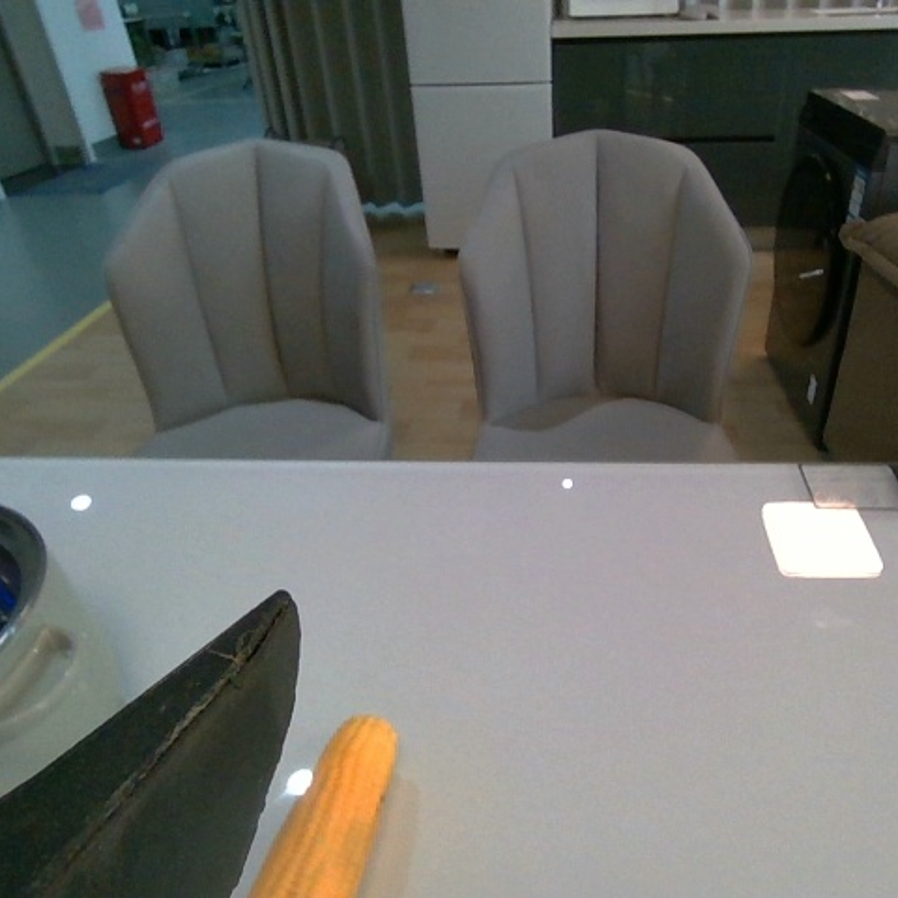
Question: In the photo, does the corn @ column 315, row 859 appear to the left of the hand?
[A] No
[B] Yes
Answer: [B]

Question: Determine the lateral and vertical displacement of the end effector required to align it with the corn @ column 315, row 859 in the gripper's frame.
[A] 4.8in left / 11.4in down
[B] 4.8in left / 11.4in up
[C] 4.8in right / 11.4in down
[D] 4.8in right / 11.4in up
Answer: [A]

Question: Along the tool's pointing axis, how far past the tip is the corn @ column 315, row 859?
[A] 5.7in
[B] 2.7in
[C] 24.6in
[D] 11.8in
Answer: [A]

